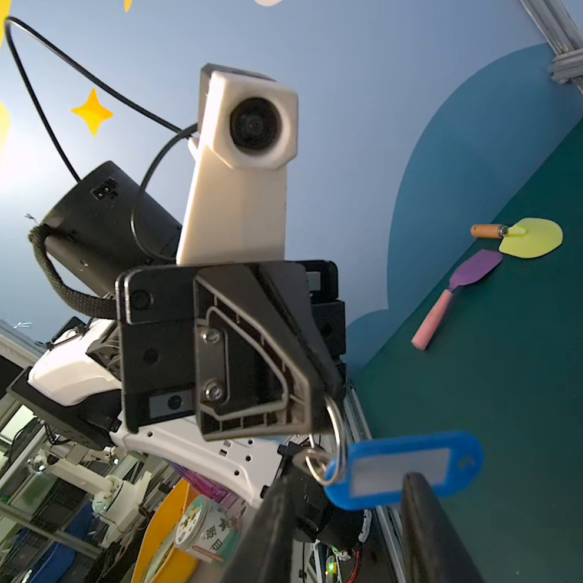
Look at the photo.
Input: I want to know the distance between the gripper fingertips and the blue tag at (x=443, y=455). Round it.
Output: I'd put it at 3 centimetres.
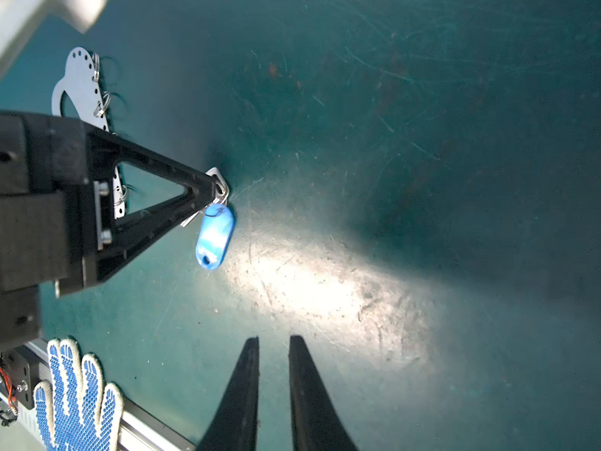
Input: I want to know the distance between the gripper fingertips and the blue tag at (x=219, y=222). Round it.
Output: I'd put it at 10 centimetres.
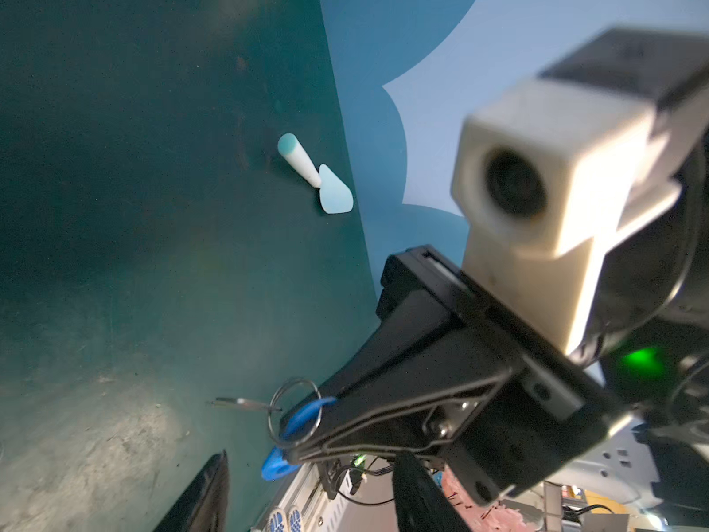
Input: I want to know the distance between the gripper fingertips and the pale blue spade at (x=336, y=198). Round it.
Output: I'd put it at 43 centimetres.
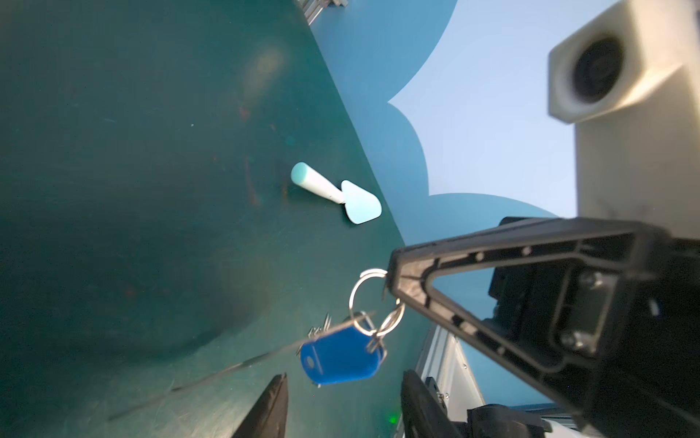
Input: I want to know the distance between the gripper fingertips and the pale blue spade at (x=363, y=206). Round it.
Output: I'd put it at 33 centimetres.
